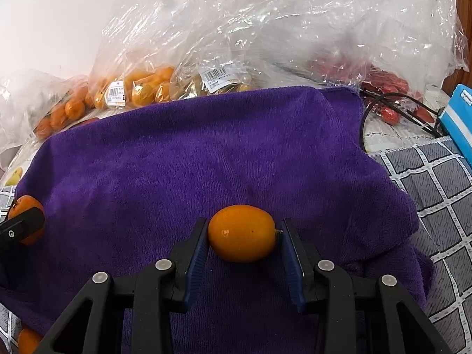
[request] Would the left arm have the shorter reach to the purple towel at 124,185, if arms stood at the photo's left and right edges?
(A) yes
(B) no
[reply] (A) yes
[request] Suppose the orange at 241,231 leans over sideways onto the fruit at 74,107. Which side of the orange at 241,231 should be propped, left or right, camera's view?
(A) left
(B) right
[reply] (A) left
[request] Suppose a sheet of paper hides the photo's left half. Would most of the fruit at 74,107 be hidden?
(A) yes
(B) no
[reply] (A) yes
[request] If someone accidentally deleted half the image and the part of the purple towel at 124,185 survived, which half went, left or right?
(A) right
(B) left
[reply] (A) right
[request] If a lamp at the camera lit two equally pale objects, which would get less light, the fruit at 74,107 or the orange at 241,231?
(A) the fruit
(B) the orange
[reply] (A) the fruit
